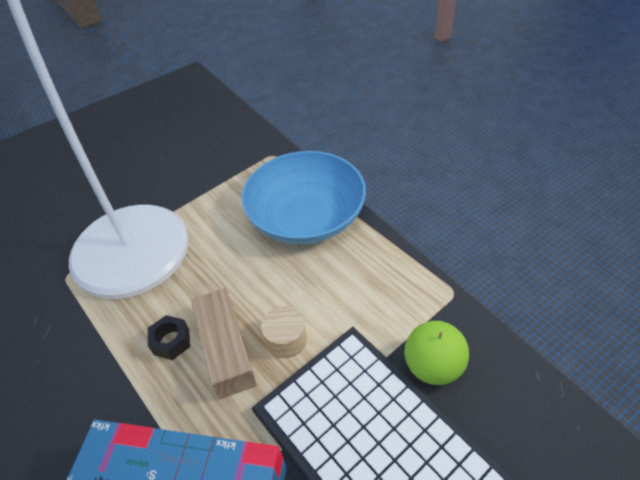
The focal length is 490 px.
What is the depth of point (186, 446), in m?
0.40
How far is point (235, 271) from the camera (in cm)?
58.5
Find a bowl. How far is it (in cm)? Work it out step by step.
Position in the image: (303, 197)
Edge pixels: (242, 197), (364, 197)
Apparent size = 364 - 242 = 122 px
Actual size ≈ 15.1 cm
Distance from the camera = focal length * actual size / apparent size = 490 * 15.1 / 122 = 60.6 cm
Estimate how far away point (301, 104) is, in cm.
194.4
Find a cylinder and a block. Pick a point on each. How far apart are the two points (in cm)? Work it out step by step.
Cylinder: at (284, 332), depth ≈ 49.3 cm
Block: at (222, 344), depth ≈ 48.2 cm
Gap in the image plane ≈ 6.0 cm
Depth gap = 49.3 - 48.2 = 1.1 cm
Distance = sqrt(gap in the image plane^2 + depth gap^2) = sqrt(6.0^2 + 1.1^2) = 6.1 cm
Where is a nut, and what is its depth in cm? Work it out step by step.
Position in the image: (165, 329)
Edge pixels: (169, 316), (169, 359)
Apparent size = 359 - 316 = 43 px
Actual size ≈ 4.5 cm
Distance from the camera = focal length * actual size / apparent size = 490 * 4.5 / 43 = 51.3 cm
